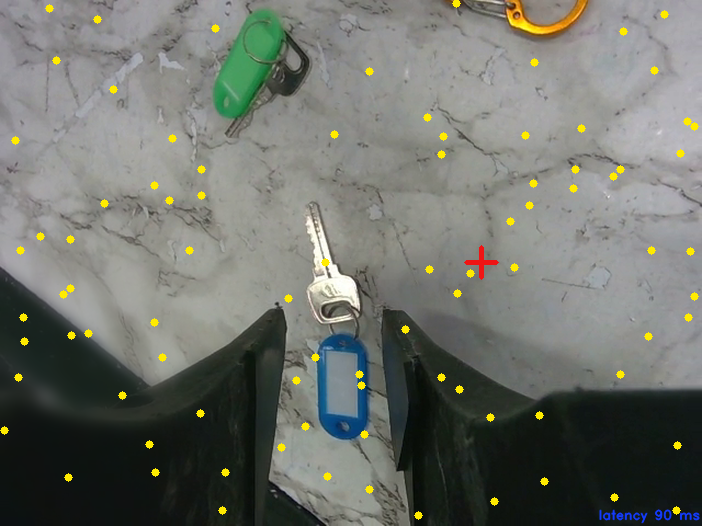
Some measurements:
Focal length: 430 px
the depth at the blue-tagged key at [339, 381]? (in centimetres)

18.9

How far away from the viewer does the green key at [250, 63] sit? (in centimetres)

18.1

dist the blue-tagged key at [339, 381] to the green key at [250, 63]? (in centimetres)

14.1

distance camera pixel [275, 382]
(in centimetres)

12.4

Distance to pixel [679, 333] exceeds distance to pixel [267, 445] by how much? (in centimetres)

2.3

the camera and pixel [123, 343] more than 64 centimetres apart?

no

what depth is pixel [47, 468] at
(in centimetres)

3.6

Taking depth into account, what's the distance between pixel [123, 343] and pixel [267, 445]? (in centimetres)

18.7

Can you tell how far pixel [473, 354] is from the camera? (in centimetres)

16.4

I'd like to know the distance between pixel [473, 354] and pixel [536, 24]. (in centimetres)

11.4

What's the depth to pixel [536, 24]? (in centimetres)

13.4

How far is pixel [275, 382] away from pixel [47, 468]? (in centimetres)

8.9

